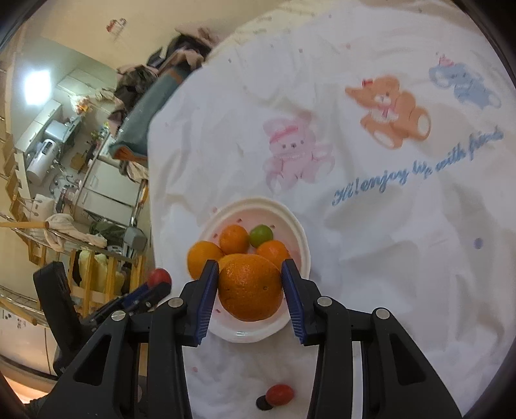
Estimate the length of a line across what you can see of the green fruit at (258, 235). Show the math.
Real span ≈ 3.1 cm
Edges: (249, 241), (270, 229)
Span in pixels = √((270 − 249)² + (241 − 229)²) = 24 px
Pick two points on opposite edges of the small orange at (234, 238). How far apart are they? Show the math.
Real span ≈ 4.1 cm
Edges: (219, 240), (248, 238)
Span in pixels = √((248 − 219)² + (240 − 238)²) = 29 px
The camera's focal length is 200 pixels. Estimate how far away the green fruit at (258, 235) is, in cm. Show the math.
Depth = focal length × real span ÷ span in pixels = 200 × 3.1 ÷ 24 = 25.8 cm
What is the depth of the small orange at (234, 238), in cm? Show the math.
Depth = focal length × real span ÷ span in pixels = 200 × 4.1 ÷ 29 = 28.3 cm
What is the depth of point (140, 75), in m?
0.57
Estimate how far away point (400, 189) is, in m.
0.15
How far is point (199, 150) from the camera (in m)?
0.43
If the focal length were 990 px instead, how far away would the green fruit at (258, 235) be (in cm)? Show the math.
Depth = focal length × real span ÷ span in pixels = 990 × 3.1 ÷ 24 = 127.9 cm
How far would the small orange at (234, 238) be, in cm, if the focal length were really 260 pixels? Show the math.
Depth = focal length × real span ÷ span in pixels = 260 × 4.1 ÷ 29 = 36.8 cm
